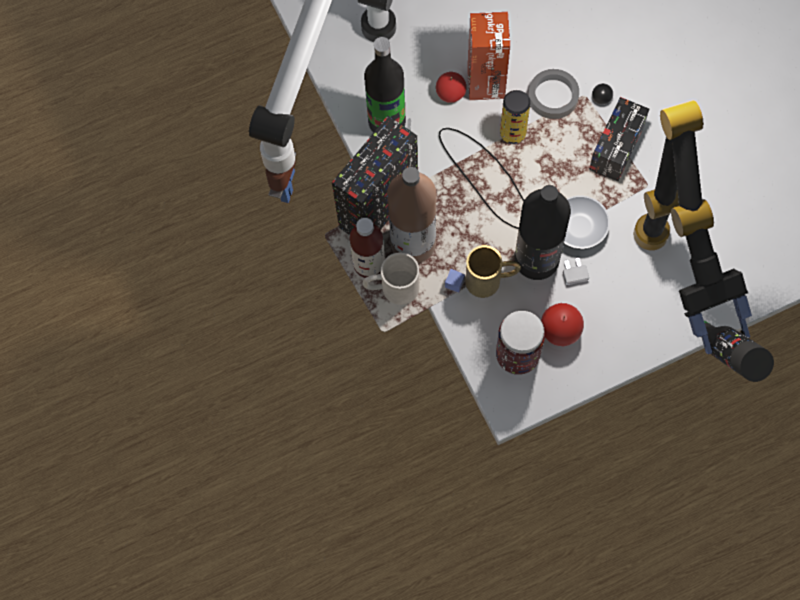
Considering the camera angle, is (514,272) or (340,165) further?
(340,165)

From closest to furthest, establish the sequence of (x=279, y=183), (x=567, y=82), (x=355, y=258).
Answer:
1. (x=279, y=183)
2. (x=355, y=258)
3. (x=567, y=82)

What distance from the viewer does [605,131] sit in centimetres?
272.2

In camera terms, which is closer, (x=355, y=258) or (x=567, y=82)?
(x=355, y=258)

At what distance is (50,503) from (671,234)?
1705 mm

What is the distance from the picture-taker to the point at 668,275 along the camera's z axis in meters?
2.70

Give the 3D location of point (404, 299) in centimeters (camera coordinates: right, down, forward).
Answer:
(0.9, -0.1, 266.2)

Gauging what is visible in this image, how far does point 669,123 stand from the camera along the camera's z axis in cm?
231.0

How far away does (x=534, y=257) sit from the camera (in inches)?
102.13

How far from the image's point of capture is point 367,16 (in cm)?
286.7

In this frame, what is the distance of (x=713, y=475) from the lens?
346.7 centimetres

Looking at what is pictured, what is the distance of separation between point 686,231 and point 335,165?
1580mm

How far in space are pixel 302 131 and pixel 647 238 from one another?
4.557 feet

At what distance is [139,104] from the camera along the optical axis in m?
3.85

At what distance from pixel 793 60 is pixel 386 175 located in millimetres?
911

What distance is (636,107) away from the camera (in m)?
2.74

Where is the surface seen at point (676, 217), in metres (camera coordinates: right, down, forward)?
(0.467, -0.139, 2.371)
